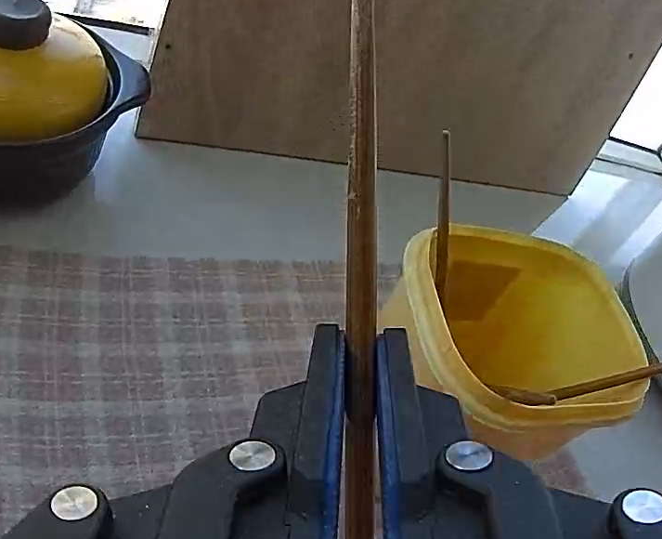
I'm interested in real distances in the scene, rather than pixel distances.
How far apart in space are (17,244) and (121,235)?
0.246ft

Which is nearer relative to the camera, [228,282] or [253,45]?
[228,282]

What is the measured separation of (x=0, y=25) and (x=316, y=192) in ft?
0.98

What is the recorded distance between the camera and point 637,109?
85.7 cm

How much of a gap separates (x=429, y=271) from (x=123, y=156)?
0.931ft

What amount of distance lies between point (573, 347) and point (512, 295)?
5.1 centimetres

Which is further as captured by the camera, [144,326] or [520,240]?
[144,326]

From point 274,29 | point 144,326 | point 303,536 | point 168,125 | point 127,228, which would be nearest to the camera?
point 303,536

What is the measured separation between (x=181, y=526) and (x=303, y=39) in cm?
42.6

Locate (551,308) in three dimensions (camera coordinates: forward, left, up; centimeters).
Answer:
(34.6, -13.9, -2.7)

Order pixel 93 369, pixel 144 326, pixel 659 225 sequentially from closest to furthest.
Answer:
1. pixel 93 369
2. pixel 144 326
3. pixel 659 225

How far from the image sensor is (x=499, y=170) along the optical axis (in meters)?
0.63

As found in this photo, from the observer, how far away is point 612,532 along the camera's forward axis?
0.218ft

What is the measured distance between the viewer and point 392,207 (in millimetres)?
534

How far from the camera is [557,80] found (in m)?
0.56

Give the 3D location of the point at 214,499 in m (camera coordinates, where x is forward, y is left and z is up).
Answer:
(0.073, 0.016, -0.032)

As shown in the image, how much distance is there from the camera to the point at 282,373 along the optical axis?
36.5cm

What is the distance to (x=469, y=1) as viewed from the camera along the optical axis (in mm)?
454

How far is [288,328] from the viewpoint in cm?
38.9

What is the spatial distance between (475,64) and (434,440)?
490mm

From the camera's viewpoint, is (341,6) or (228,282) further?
(341,6)

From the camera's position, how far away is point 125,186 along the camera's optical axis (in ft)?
1.35

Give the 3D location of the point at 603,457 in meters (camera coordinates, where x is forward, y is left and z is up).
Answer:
(0.424, -0.223, -0.163)
